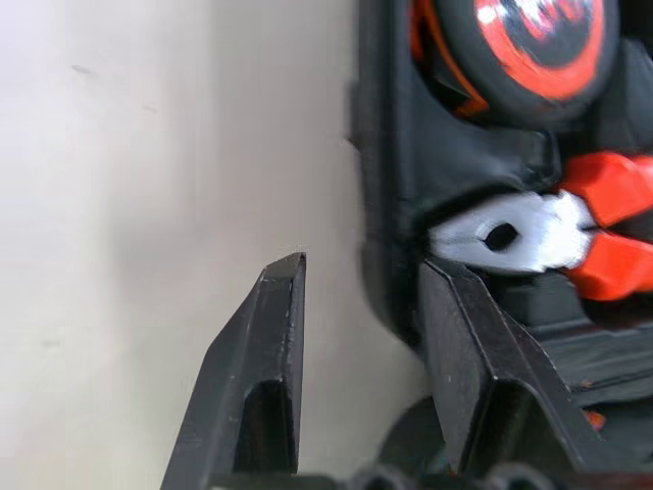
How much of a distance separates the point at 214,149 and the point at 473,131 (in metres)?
0.067

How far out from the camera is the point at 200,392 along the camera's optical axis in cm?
6.1

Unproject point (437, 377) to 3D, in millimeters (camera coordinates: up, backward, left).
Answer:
(-26, -81, -22)

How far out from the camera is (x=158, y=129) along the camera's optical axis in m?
0.099

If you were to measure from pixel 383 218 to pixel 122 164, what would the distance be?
0.064 meters

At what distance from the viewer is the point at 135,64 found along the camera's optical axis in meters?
0.097

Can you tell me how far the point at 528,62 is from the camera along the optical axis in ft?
0.313

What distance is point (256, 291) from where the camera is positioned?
0.249 ft

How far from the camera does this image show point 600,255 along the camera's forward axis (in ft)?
0.360

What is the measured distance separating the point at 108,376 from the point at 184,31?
0.285 feet

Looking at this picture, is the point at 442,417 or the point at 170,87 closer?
the point at 442,417

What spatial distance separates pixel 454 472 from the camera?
7.2 cm

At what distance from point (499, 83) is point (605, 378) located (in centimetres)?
8.6

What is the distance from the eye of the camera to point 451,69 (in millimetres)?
96

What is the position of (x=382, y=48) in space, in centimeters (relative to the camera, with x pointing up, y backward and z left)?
(4.3, -8.6, -1.2)

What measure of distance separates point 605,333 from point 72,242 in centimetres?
13.9

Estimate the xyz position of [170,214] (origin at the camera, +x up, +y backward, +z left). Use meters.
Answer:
(0.008, -0.100, 0.039)

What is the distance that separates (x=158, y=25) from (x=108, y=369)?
85 millimetres

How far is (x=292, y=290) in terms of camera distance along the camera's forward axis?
7.6cm
